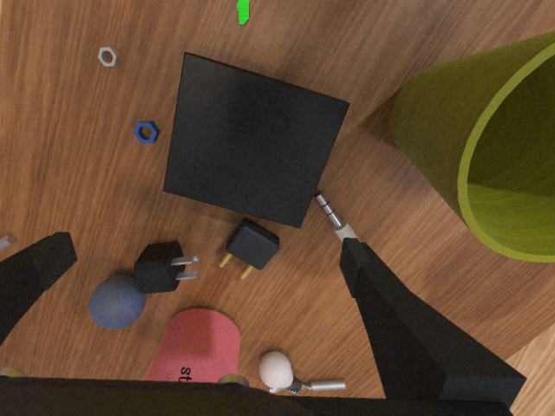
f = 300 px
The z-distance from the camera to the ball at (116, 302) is twenty centimetres.
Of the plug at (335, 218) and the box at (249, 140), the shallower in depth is the box.
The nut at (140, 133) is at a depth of eighteen centimetres.
